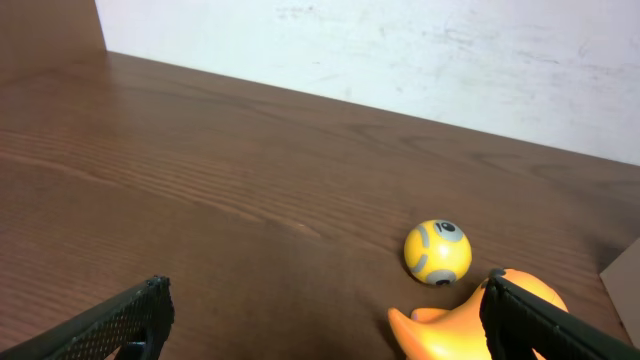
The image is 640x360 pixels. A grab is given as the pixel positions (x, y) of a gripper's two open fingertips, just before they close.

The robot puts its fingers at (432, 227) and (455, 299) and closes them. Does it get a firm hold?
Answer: Yes

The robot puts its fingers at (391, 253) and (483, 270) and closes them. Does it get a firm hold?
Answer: Yes

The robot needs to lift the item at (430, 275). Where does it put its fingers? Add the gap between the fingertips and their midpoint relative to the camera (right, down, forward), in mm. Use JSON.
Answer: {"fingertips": [[412, 224], [475, 292]], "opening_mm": 84, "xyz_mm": [109, 68, 296]}

